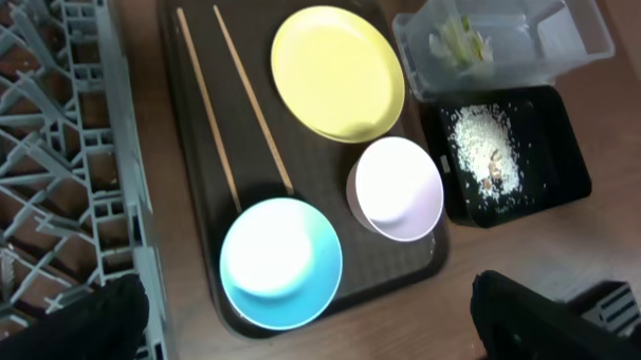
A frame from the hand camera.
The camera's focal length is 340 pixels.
<question>How far does the light-blue bowl at pixel (279,252) sit to either side of the jaws (centimeters)? Digits only. Positive means right.</question>
<answer>-2.7</answer>
<question>How far does the black tray at pixel (385,264) sit to either side of the jaws (centimeters)? Digits only. Count right as positive.</question>
<answer>9.7</answer>
<question>Distance the end effector must still advance to draw even with the black tray at pixel (385,264) (centimeters)? Digits only.</question>
<answer>25.1</answer>
